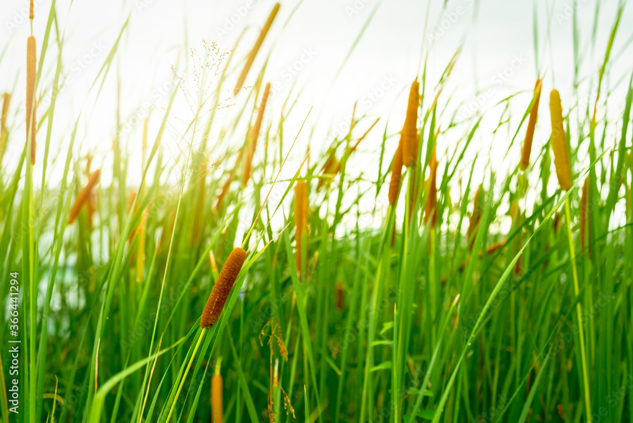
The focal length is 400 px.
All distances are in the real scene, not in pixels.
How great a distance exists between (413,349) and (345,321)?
337 mm

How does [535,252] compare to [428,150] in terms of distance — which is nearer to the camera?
[428,150]

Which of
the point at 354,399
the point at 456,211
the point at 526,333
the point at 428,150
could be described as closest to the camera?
the point at 428,150

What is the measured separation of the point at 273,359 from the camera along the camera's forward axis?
1.28 metres

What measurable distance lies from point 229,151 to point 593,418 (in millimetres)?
1350

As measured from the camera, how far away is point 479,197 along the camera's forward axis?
1437 millimetres

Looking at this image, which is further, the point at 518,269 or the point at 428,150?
the point at 518,269

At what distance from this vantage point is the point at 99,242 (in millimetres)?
1650

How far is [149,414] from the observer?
64 cm

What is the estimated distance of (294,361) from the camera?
3.22 ft

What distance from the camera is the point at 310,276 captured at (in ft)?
4.44

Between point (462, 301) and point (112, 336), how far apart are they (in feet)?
3.63

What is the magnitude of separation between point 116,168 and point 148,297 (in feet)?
1.45

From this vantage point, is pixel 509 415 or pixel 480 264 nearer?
pixel 509 415

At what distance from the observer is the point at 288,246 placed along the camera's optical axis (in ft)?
2.92

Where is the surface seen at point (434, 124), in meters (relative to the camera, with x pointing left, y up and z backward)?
(-0.28, 0.21, -0.95)

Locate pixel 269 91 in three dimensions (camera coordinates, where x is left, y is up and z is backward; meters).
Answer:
(0.14, 0.37, -1.24)

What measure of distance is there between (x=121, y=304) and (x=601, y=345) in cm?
133

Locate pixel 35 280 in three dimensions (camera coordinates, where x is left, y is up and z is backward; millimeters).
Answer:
(479, -117, -683)

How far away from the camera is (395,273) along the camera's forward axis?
5.90ft

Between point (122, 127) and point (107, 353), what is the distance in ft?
2.41

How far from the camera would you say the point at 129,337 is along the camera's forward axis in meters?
1.22

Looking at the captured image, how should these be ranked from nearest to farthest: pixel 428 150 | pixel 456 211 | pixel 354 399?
pixel 428 150 < pixel 354 399 < pixel 456 211
